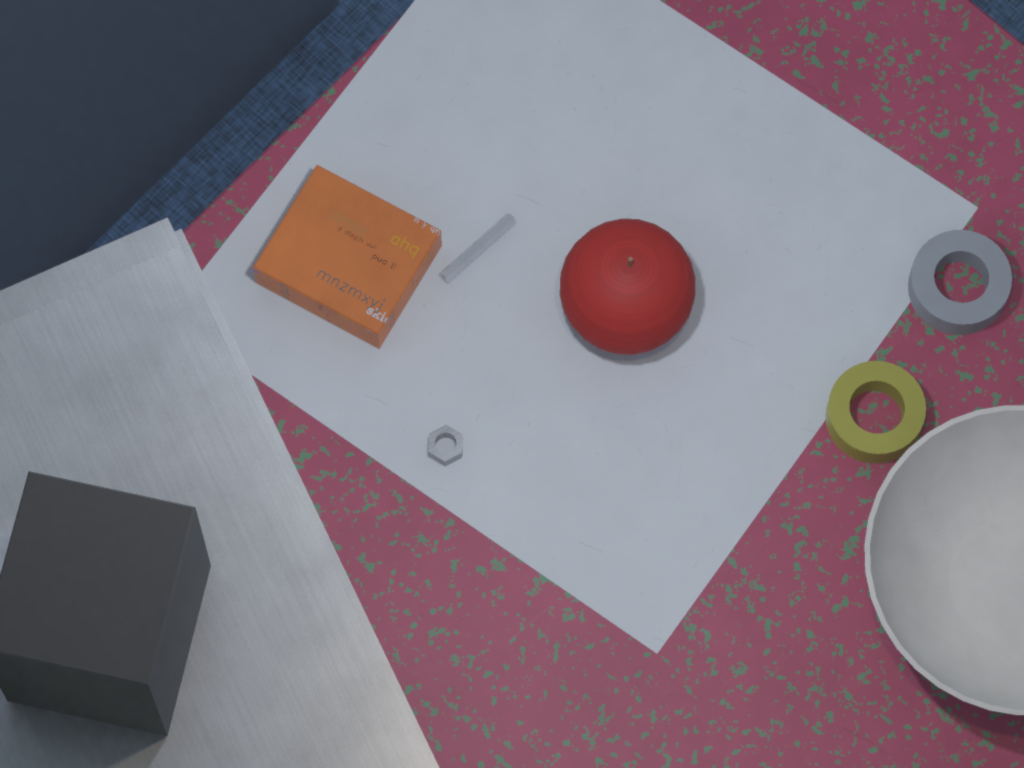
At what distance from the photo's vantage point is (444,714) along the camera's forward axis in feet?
6.87

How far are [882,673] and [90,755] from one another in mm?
632

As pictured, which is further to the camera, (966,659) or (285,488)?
(966,659)

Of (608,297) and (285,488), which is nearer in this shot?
(285,488)

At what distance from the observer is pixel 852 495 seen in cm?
213.5

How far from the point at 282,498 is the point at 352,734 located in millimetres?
111

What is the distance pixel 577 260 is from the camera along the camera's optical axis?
2.11 m

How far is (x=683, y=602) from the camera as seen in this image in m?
2.12

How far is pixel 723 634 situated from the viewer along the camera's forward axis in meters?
2.11

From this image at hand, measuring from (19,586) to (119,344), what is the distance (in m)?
0.17

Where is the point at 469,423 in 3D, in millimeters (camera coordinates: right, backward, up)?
(-25, -2147, -23)

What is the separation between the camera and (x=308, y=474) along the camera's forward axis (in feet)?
7.01

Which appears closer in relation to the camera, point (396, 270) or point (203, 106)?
point (396, 270)

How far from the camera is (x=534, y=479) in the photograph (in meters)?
2.14

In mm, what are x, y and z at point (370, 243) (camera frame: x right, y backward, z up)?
(-82, -2151, 81)

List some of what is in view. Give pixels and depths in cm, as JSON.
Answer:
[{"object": "box", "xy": [100, 602], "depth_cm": 153.1}, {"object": "nut", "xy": [449, 434], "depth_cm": 213.7}]

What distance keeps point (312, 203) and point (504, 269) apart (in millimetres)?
119

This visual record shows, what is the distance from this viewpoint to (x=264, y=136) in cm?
318.1
